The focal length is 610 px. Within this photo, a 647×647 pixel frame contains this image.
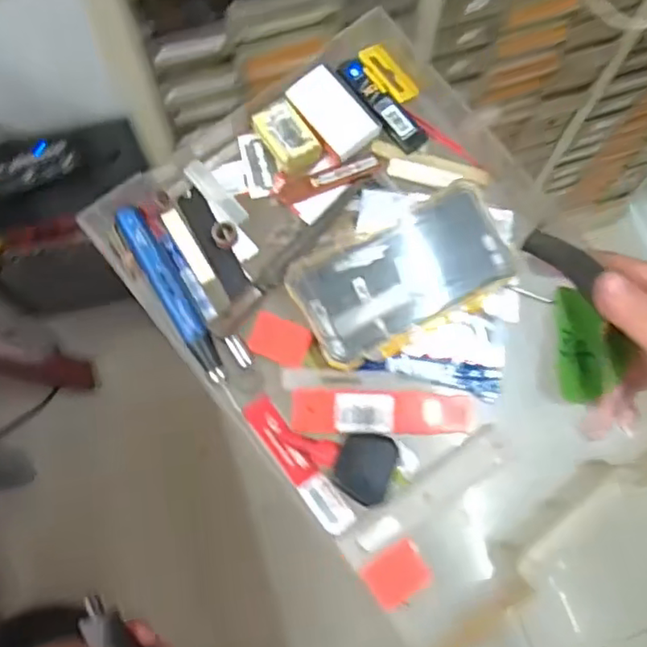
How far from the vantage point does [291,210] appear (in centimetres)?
39.3

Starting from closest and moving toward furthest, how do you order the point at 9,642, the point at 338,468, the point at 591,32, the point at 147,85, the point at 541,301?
the point at 338,468 → the point at 541,301 → the point at 147,85 → the point at 591,32 → the point at 9,642

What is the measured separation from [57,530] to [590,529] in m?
0.89

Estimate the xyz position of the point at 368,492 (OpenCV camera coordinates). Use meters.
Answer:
(0.025, 0.095, 0.342)

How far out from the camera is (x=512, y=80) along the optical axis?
0.67m

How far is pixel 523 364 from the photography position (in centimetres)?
38.7

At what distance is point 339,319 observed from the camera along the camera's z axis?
1.200 ft

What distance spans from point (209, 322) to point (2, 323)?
92.8 cm

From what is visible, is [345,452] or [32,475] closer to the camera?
[345,452]

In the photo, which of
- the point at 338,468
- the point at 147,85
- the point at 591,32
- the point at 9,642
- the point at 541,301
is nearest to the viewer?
the point at 338,468

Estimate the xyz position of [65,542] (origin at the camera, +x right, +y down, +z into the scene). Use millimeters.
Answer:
(-443, 377, 1049)

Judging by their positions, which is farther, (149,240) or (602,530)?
(602,530)

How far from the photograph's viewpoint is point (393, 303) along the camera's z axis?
0.37 meters

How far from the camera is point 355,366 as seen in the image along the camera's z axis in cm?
36.5

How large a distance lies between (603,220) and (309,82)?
1014 mm

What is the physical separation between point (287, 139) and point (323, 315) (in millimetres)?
116

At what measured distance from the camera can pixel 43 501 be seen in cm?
104.6

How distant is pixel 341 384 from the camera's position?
364 mm

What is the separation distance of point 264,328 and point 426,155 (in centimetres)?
15.8

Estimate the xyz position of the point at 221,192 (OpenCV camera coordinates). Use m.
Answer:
(-0.065, -0.084, 0.392)

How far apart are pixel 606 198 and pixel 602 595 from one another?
0.66m

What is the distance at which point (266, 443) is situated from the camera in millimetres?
360

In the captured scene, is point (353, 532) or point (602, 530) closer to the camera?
point (353, 532)
